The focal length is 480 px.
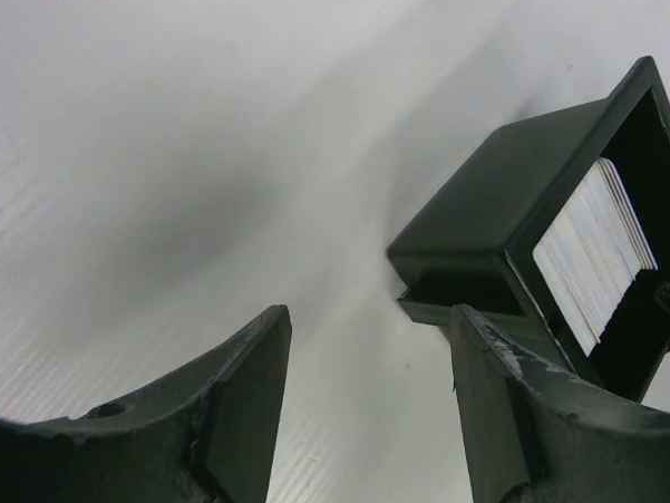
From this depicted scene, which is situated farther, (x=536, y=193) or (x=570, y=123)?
(x=570, y=123)

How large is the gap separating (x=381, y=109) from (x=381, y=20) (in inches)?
1.55

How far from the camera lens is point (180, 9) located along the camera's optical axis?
167 millimetres

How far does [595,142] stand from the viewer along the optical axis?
0.163 metres

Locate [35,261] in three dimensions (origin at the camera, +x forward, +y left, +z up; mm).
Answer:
(146, 87, -3)

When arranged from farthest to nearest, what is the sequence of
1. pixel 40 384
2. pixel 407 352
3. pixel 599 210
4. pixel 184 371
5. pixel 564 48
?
pixel 564 48
pixel 407 352
pixel 599 210
pixel 40 384
pixel 184 371

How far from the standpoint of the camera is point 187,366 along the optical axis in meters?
0.099

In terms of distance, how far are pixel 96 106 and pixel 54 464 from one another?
0.134m

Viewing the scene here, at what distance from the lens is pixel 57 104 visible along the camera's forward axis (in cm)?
14.9

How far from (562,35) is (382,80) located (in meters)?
0.143

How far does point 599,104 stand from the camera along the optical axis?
0.583ft

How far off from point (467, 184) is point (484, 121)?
0.178 feet

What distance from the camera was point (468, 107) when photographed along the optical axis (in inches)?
9.32

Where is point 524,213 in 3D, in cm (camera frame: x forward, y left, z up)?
(15.0, -6.1, 1.2)

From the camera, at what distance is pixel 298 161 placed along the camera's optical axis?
0.621 feet

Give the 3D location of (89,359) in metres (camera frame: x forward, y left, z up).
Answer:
(0.154, 0.075, -0.033)

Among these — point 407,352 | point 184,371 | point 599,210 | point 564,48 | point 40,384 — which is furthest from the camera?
point 564,48

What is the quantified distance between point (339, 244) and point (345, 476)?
97 millimetres

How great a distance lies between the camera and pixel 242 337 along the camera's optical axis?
0.116 metres

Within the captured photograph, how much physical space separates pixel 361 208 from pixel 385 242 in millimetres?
19

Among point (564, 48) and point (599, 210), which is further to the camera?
point (564, 48)

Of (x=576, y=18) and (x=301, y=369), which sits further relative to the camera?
(x=576, y=18)

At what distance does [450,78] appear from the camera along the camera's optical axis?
23.0 cm
